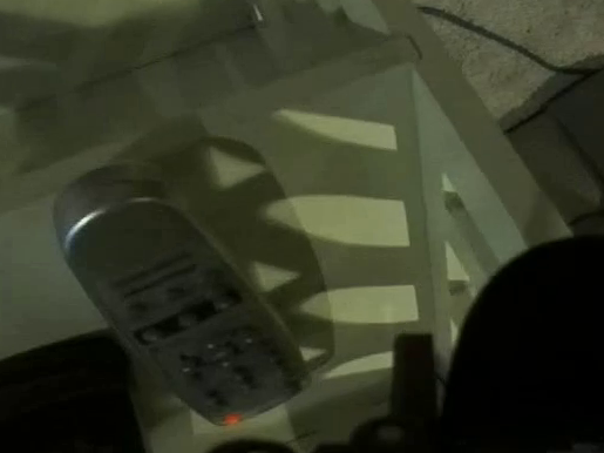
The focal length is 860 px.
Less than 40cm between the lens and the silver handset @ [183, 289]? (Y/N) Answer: Y.
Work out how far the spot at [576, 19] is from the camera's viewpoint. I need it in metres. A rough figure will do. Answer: 1.45m.
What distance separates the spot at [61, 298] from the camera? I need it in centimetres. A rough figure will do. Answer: 30cm.
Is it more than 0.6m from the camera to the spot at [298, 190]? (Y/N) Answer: N.
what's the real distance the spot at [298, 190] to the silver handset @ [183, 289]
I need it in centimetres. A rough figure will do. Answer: 5cm.
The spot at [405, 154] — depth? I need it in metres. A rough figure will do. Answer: 0.30m.
